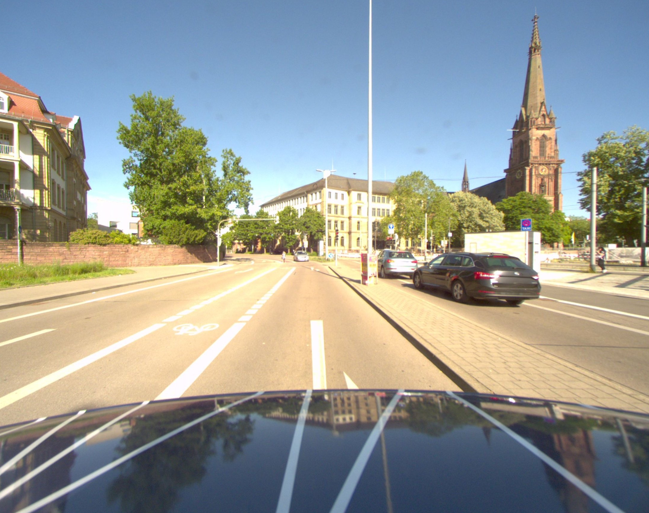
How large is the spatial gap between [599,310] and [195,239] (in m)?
32.5

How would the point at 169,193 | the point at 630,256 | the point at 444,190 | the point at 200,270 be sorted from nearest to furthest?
1. the point at 200,270
2. the point at 169,193
3. the point at 630,256
4. the point at 444,190

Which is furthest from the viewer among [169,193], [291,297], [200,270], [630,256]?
[630,256]

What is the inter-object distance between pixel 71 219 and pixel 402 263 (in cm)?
4749

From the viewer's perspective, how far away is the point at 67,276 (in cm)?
1480

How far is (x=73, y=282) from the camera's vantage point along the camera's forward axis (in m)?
13.3

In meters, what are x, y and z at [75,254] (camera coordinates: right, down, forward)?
(-20.67, -0.17, 21.31)

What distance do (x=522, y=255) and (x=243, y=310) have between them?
59.3 feet

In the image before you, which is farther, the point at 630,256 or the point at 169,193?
the point at 630,256

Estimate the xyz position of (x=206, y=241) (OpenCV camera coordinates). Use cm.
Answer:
(-1645, -205, 3674)

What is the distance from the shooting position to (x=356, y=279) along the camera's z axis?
14195mm

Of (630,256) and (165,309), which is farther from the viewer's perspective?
(630,256)

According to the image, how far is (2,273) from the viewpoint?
1178 cm

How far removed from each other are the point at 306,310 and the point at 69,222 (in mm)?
47560

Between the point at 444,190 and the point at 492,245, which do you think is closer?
the point at 492,245

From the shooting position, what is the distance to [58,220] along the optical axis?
32009 mm

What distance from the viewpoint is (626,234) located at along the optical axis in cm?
4494

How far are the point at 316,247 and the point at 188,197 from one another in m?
48.4

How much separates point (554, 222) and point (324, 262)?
77.1m

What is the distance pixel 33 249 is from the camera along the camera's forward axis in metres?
19.4

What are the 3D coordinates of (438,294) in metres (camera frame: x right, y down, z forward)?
(4.21, 1.41, 10.41)

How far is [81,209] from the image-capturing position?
45.3m

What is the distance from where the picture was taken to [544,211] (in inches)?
3257
